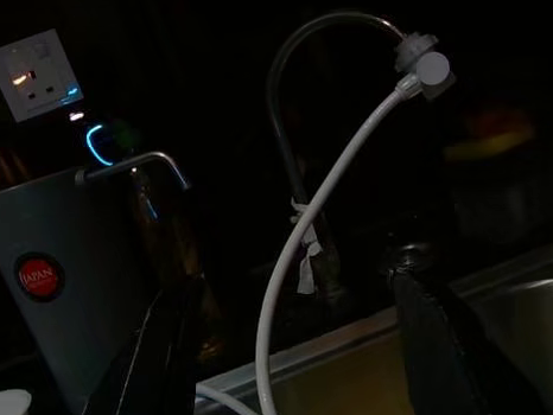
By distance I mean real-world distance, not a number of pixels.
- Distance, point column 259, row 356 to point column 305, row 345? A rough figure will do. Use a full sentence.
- The vector from point column 259, row 356 to point column 305, row 345 has a length of 6 in.
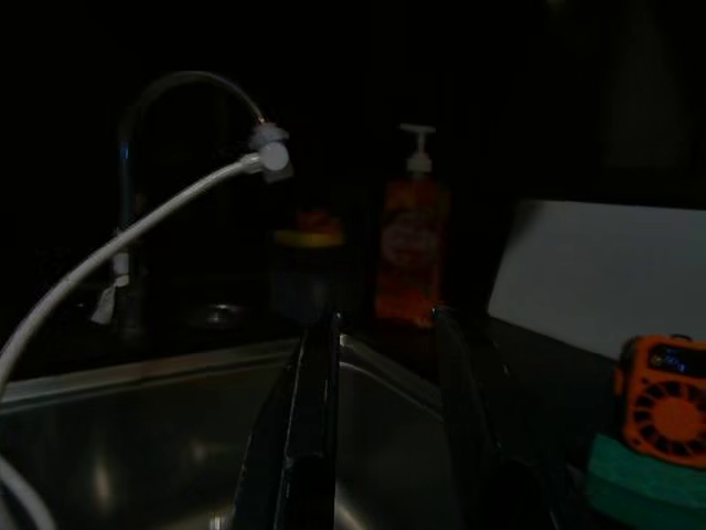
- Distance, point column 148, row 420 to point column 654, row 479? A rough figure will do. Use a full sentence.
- The vector from point column 148, row 420 to point column 654, row 479 has a length of 19 in.
